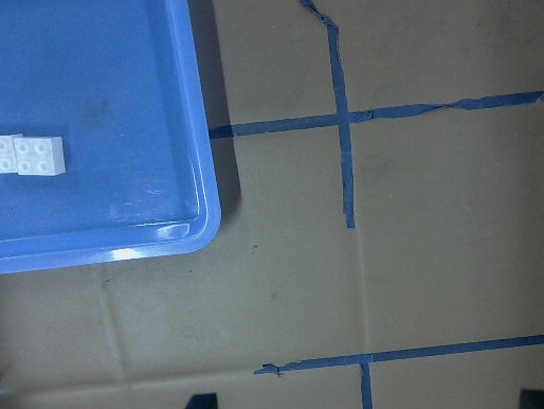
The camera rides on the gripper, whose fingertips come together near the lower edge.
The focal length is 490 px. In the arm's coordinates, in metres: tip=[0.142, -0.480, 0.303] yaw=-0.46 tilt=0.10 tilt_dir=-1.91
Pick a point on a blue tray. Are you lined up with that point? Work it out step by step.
Blue tray: pixel (92, 66)
Going straight down, the gripper lands at: (338, 223)
Offset right in the picture ≈ -0.212 m
Offset up in the picture ≈ 0.145 m
Picture right, in the arm's axes = (cos(yaw), sin(yaw)) = (cos(-0.46), sin(-0.46)) = (0.896, -0.444)
Picture up, in the arm's axes = (-sin(yaw), cos(yaw)) = (0.444, 0.896)
Move = offset right × picture right + offset up × picture up = -0.212 × (0.896, -0.444) + 0.145 × (0.444, 0.896) = (-0.126, 0.224) m
Target = tip + move = (0.142, -0.480) + (-0.126, 0.224) = (0.016, -0.256) m
Distance to move = √((-0.126)² + 0.224²) = 0.257 m
Lined up (within 0.02 m)? 0.257 ≥ 0.02, so no
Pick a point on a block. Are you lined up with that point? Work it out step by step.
Block: pixel (38, 155)
Going straight down, the gripper lands at: (338, 223)
Offset right in the picture ≈ -0.260 m
Offset up in the picture ≈ 0.070 m
Picture right, in the arm's axes = (cos(yaw), sin(yaw)) = (cos(-0.46), sin(-0.46)) = (0.896, -0.444)
Picture up, in the arm's axes = (-sin(yaw), cos(yaw)) = (0.444, 0.896)
Move = offset right × picture right + offset up × picture up = -0.260 × (0.896, -0.444) + 0.070 × (0.444, 0.896) = (-0.202, 0.178) m
Target = tip + move = (0.142, -0.480) + (-0.202, 0.178) = (-0.060, -0.302) m
Distance to move = √((-0.202)² + 0.178²) = 0.269 m
Lined up (within 0.02 m)? 0.269 ≥ 0.02, so no
